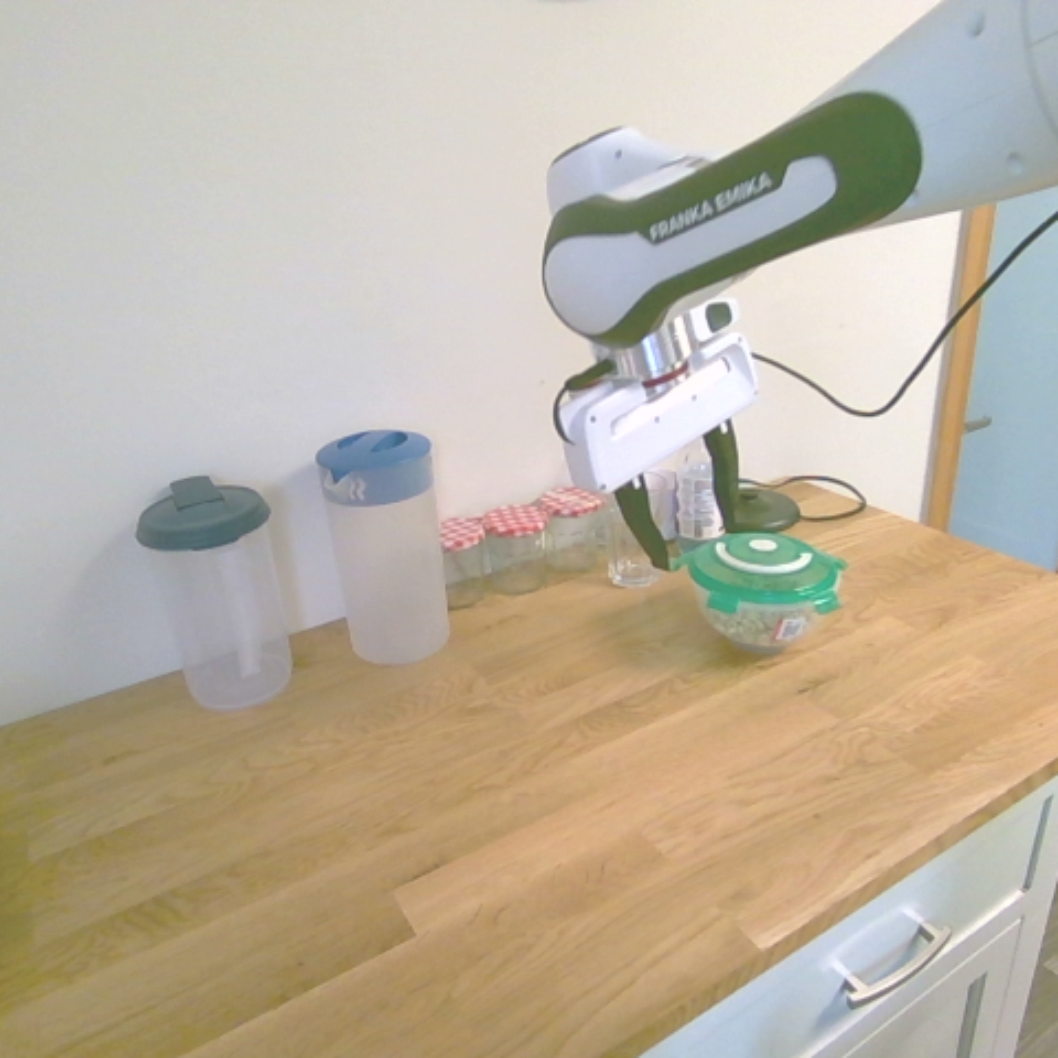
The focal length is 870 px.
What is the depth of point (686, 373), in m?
0.749
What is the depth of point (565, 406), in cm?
70.4
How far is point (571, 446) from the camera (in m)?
0.715
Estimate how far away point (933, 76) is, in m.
0.410
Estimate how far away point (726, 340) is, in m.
0.753
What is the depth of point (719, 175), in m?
0.477
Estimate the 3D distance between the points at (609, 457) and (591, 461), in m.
0.018
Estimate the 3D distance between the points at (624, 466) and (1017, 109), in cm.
38.6
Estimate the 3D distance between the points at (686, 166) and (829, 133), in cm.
18.4
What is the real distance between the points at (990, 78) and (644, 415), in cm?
36.9
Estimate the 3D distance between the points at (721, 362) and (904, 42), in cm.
35.5
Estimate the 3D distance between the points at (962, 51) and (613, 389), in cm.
34.9
